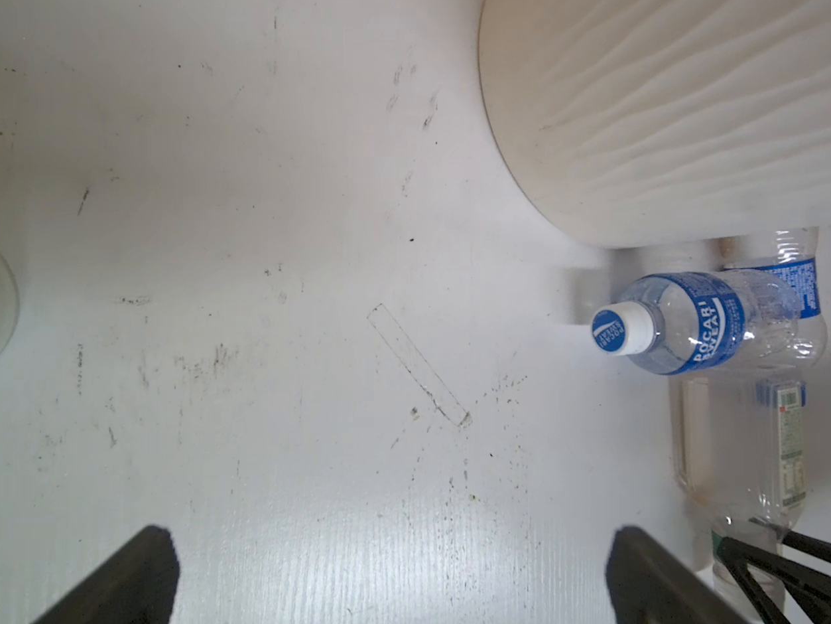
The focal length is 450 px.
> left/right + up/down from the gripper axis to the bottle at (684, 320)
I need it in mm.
Right by 176 millimeters and down by 44 millimeters.
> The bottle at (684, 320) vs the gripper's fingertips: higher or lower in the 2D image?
Higher.
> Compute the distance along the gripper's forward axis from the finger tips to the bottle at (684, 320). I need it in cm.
17.2 centimeters.
